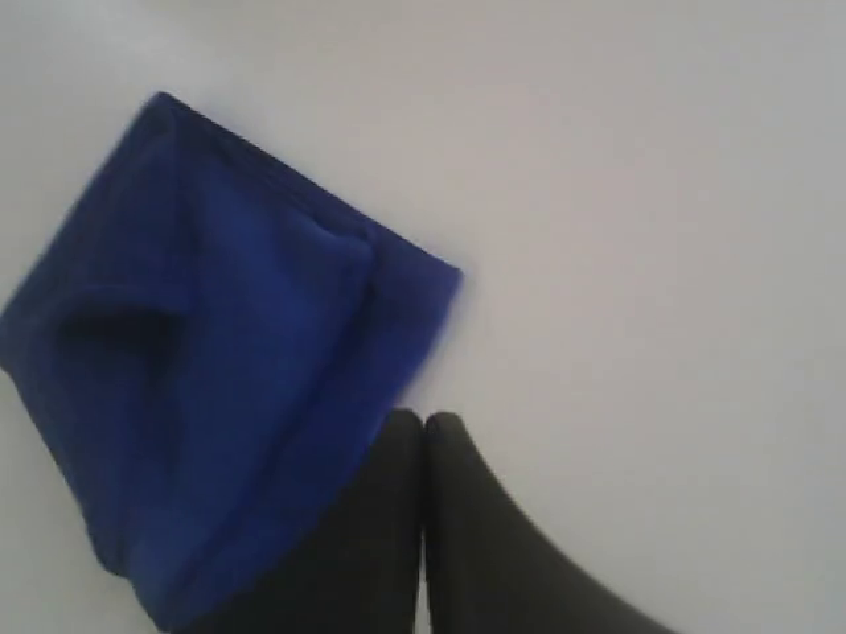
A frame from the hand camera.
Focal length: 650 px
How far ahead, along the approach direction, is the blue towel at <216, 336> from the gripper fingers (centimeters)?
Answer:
The blue towel at <216, 336> is 16.2 cm ahead.
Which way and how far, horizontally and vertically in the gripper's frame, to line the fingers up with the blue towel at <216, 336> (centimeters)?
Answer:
To center the blue towel at <216, 336> on the tool axis, the gripper moves 8.8 cm left and 4.8 cm down.
